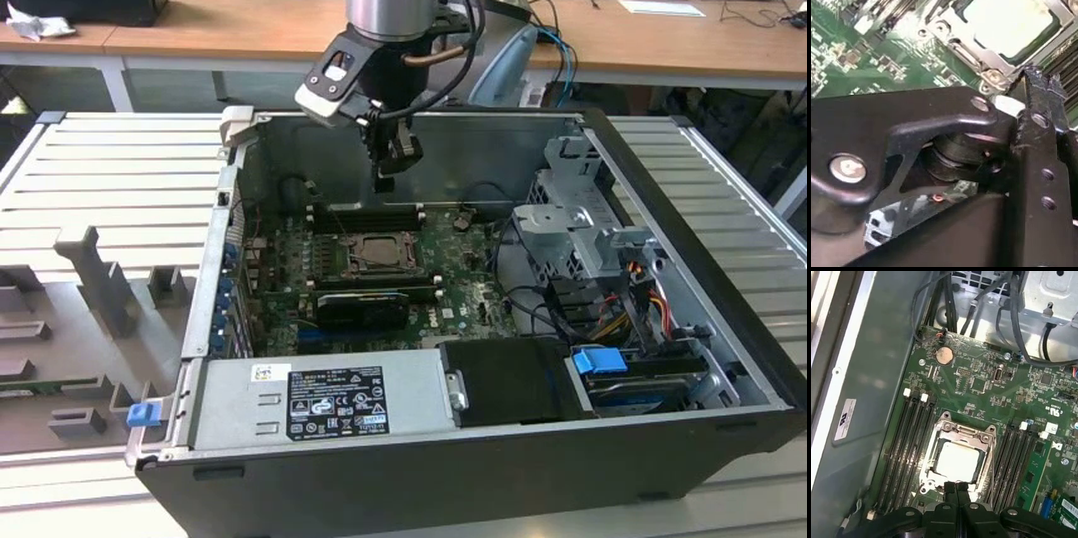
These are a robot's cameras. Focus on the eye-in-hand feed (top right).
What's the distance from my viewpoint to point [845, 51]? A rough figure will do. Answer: Somewhere near 26 cm.
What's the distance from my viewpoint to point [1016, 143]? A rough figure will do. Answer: Somewhere near 11 cm.
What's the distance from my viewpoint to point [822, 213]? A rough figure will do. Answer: Somewhere near 7 cm.
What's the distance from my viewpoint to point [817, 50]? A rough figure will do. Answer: Somewhere near 27 cm.
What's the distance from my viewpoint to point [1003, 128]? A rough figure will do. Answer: Somewhere near 12 cm.
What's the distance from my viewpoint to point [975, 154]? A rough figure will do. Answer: Somewhere near 11 cm.
